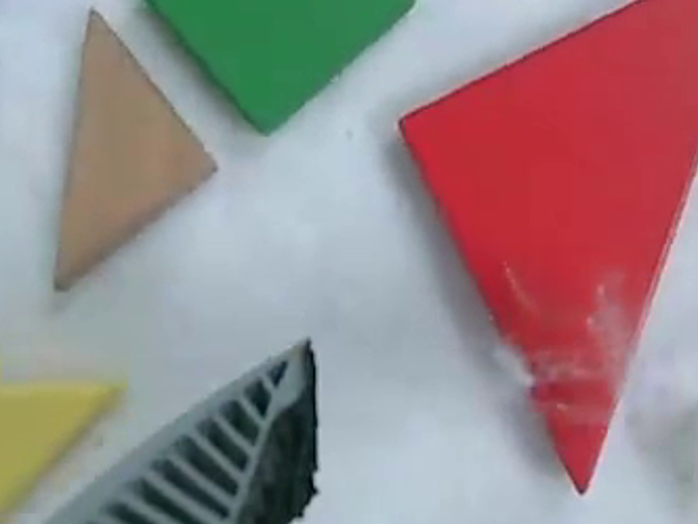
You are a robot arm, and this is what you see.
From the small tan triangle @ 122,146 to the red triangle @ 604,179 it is 80 millimeters.
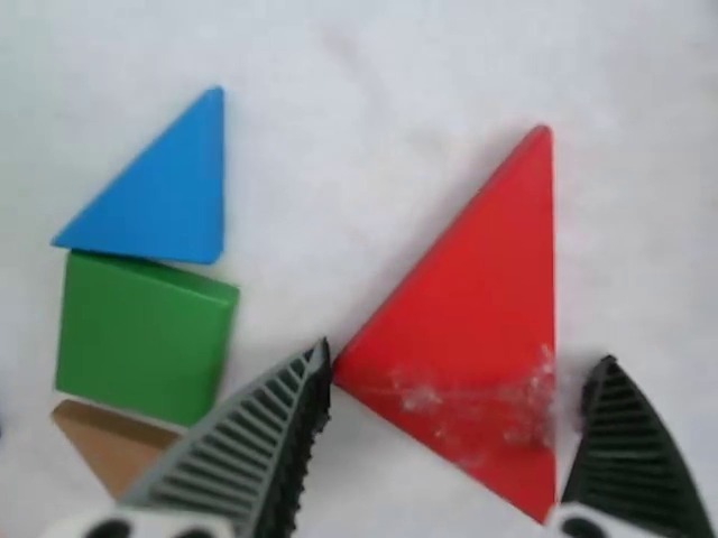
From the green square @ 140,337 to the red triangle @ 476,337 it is 72 millimeters.
